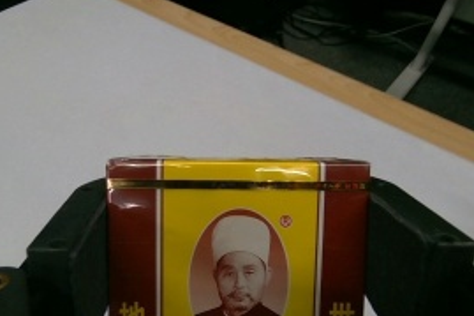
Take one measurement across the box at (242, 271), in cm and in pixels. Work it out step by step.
True size ≈ 5.6 cm
Endpoints: (110, 271), (363, 271)
Apparent size = 363 − 110 = 253 px
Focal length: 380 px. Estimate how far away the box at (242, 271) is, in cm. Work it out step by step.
Depth = focal length × true size ÷ apparent size = 380 × 5.6 ÷ 253 = 8.4 cm
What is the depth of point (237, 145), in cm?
33.2
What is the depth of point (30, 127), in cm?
33.2
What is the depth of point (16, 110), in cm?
34.5
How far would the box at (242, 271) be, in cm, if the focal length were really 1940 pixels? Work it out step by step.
Depth = focal length × true size ÷ apparent size = 1940 × 5.6 ÷ 253 = 42.9 cm
